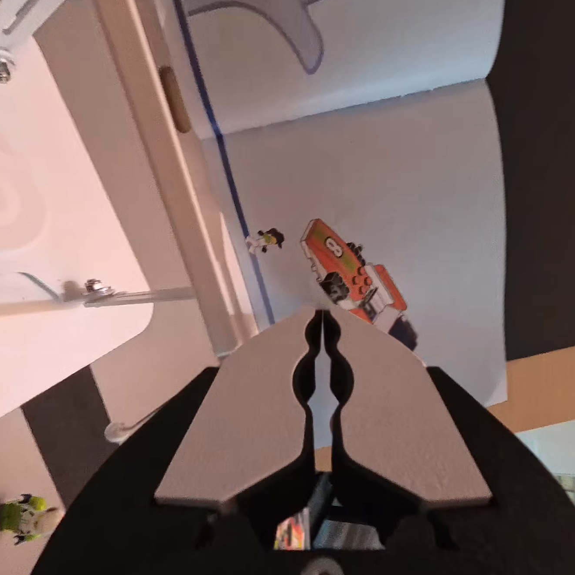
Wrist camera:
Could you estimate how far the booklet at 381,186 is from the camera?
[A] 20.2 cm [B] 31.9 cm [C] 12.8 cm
C
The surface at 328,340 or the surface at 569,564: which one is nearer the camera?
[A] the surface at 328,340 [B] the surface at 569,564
B
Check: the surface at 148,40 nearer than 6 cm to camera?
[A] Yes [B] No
B
